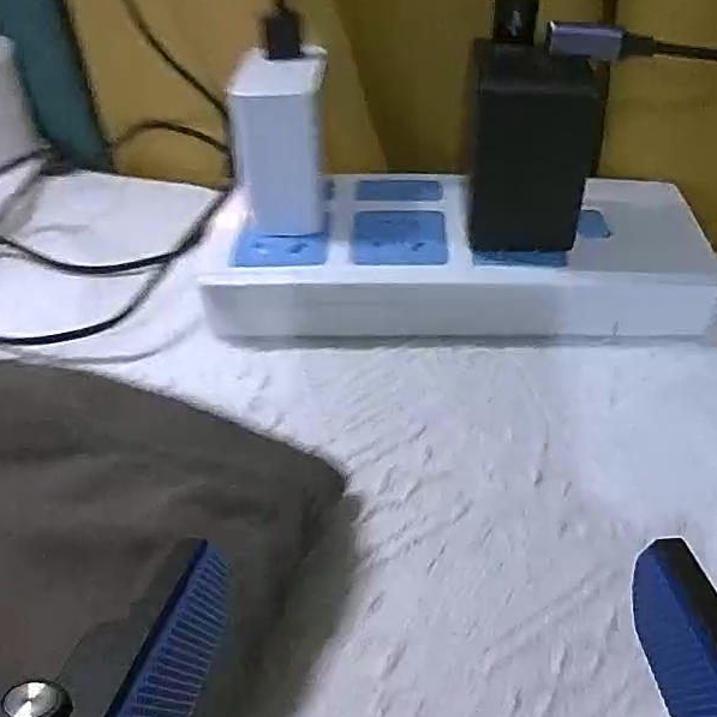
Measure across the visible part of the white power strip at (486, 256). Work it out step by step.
Actual span ~ 18.6 cm
Opposite edges: (198, 259), (716, 254)
Span in pixels = sqrt((716 - 198)**2 + (259 - 254)**2) = 518 px
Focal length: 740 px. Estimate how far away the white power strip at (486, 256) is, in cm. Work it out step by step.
Depth = focal length * actual span / span in pixels = 740 * 18.6 / 518 = 26.6 cm
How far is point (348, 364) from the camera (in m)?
0.249
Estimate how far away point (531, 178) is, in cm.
22.9
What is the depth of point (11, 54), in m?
0.291
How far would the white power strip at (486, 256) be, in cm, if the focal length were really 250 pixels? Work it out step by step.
Depth = focal length * actual span / span in pixels = 250 * 18.6 / 518 = 9.0 cm
